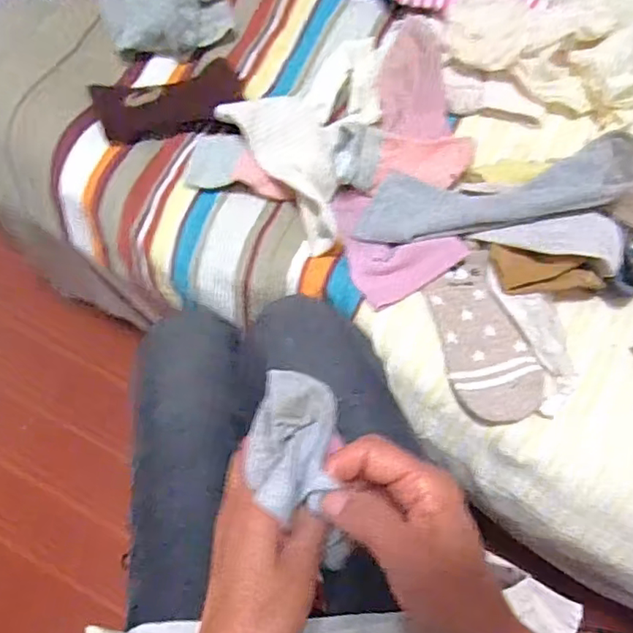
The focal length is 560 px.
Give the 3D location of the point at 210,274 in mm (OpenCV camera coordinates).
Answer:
(-95, -35, 507)

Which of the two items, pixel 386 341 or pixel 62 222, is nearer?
pixel 386 341

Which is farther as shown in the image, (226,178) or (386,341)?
(226,178)

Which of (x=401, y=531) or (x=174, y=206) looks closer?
(x=401, y=531)

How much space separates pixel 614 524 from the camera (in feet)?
1.503

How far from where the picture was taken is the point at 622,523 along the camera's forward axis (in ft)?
1.497

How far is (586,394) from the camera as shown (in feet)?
1.540

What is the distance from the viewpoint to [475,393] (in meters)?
0.459

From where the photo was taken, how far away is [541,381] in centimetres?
46.7

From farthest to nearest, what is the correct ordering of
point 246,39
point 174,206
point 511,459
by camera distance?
point 246,39, point 174,206, point 511,459

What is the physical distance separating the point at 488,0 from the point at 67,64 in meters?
0.381

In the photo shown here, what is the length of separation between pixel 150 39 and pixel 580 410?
50.8cm

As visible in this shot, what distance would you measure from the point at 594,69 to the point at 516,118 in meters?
0.067

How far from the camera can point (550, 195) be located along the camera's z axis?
475 mm

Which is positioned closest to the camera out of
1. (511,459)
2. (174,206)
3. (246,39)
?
(511,459)

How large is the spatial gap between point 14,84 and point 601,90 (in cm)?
50.5

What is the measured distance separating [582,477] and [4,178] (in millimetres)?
588

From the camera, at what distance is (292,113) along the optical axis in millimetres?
521

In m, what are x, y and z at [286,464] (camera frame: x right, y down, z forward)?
(-0.016, 0.078, 0.286)

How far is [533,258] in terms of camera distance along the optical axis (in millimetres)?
479

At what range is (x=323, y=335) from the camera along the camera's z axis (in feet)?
1.412

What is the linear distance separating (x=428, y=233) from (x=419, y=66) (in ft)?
0.560

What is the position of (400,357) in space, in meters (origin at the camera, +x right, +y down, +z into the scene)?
(0.070, 0.037, 0.473)
